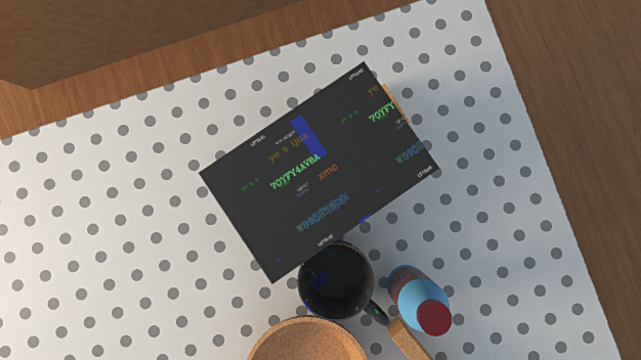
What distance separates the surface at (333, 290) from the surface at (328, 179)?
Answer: 27cm
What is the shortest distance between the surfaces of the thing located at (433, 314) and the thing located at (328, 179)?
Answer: 9cm
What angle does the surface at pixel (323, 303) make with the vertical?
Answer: 6°
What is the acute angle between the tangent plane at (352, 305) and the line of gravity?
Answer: 3°
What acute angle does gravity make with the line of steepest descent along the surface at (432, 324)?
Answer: 90°
